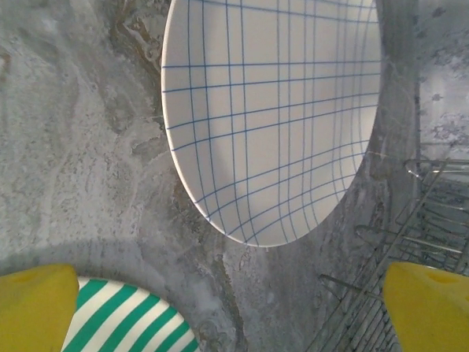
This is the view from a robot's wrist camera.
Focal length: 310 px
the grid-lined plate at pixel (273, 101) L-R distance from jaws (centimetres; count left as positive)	-3.3
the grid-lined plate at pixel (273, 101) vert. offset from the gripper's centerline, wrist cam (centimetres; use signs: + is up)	1.3
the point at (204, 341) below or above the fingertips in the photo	below
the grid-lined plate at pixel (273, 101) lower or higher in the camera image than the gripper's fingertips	higher
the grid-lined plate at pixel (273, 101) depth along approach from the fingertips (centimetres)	16.8
